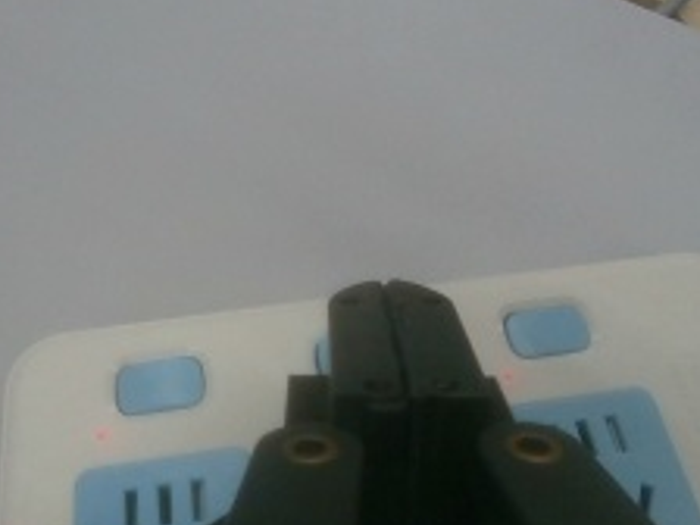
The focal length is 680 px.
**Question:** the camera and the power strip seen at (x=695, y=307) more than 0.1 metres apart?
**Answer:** Yes.

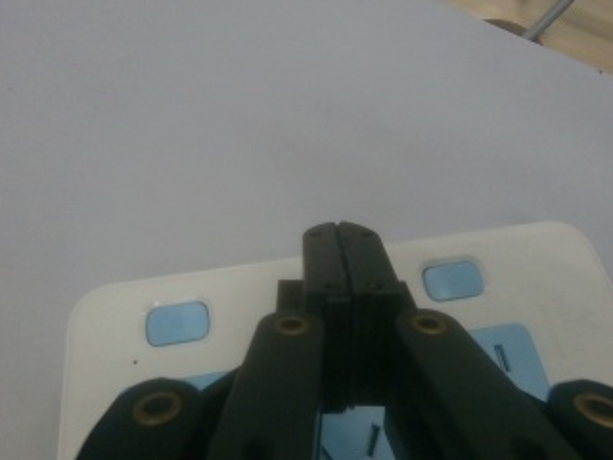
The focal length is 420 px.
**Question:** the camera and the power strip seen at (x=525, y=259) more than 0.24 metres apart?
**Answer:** No.

